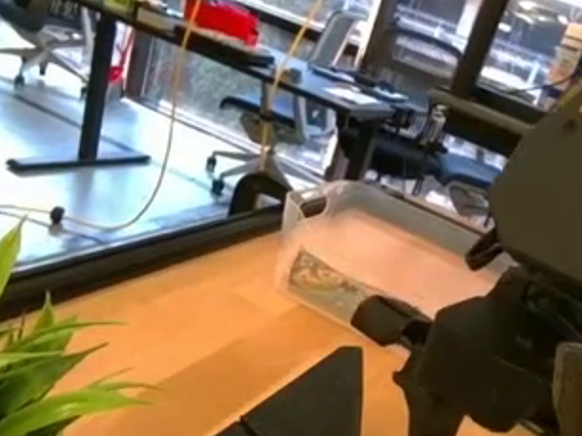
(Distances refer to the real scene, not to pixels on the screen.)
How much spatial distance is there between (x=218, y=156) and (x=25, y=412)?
3.439m

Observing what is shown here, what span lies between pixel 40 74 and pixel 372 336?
162.74 inches

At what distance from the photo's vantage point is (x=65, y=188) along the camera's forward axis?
2.788m

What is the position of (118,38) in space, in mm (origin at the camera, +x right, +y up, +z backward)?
(-766, 809, -3004)

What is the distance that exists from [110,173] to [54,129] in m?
0.546

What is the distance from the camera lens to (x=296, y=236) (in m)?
0.524

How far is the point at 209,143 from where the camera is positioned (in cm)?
382.1

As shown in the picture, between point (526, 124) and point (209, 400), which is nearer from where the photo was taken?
point (209, 400)

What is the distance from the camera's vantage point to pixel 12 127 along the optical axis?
3.285 m

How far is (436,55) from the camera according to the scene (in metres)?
3.374

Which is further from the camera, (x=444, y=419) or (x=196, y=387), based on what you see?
(x=196, y=387)

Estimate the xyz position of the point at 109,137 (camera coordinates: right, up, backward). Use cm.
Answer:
(-93.9, 41.7, -345.9)

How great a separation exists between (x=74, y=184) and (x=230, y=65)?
106.7 cm

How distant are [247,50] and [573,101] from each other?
6.879 ft

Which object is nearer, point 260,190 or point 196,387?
point 196,387

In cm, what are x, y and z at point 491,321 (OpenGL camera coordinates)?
(8.6, -4.4, -25.1)

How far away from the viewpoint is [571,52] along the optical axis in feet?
4.299

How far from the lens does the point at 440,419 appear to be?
30.3 cm

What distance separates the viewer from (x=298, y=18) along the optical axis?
3777 mm

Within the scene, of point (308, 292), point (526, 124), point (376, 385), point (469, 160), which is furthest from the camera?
point (469, 160)

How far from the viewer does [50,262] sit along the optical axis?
44.0 centimetres

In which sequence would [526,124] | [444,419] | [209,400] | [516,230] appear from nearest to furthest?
1. [516,230]
2. [444,419]
3. [209,400]
4. [526,124]

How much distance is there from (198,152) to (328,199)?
3234mm
